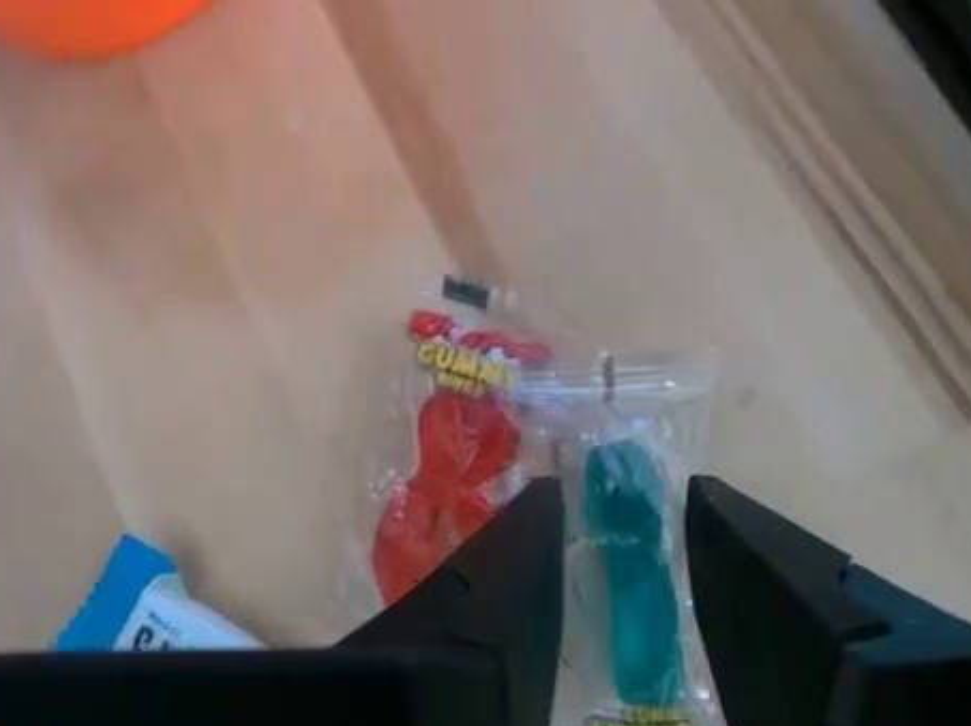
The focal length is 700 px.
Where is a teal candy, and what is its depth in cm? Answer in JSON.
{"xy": [624, 482], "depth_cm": 12.0}
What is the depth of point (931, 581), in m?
0.116
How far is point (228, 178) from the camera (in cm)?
14.9
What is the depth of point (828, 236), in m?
0.125
